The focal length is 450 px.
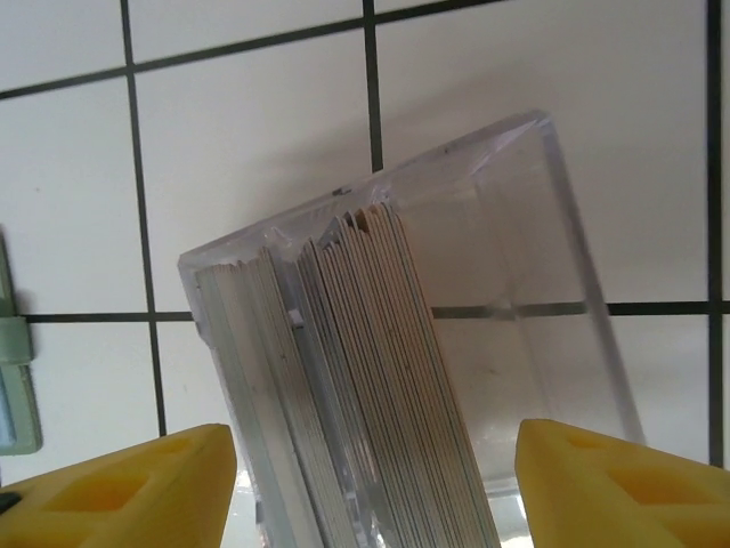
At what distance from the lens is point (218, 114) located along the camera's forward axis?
170 millimetres

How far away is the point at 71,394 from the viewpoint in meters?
0.20

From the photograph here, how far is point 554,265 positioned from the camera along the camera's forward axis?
0.468ft

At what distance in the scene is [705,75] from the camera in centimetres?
12.8

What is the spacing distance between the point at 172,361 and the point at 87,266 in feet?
0.19

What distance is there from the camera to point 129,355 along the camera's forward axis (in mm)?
191

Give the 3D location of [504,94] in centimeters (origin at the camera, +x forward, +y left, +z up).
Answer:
(14.2, -4.5, 5.9)

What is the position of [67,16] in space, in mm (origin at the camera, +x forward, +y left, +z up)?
(185, 123, 109)

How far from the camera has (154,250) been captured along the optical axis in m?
0.18

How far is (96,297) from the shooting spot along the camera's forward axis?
7.60 inches

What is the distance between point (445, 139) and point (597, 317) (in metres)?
0.07

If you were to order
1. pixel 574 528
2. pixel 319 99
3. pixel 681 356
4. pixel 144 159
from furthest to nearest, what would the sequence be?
pixel 144 159 > pixel 319 99 > pixel 681 356 > pixel 574 528

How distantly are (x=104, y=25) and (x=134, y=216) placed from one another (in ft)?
0.25

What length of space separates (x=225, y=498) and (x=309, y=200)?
103mm

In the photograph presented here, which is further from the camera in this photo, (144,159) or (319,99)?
(144,159)

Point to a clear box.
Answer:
(536,285)

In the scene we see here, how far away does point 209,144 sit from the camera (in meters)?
0.17

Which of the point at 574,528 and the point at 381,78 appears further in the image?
the point at 381,78
